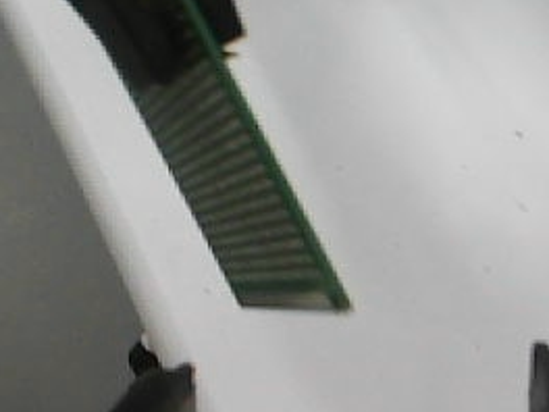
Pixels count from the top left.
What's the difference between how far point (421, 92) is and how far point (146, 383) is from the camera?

~26.9 cm

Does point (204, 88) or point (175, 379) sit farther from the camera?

point (204, 88)

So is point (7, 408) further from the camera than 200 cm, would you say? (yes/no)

no

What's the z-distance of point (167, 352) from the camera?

~32.9 cm

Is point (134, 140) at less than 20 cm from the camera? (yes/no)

no

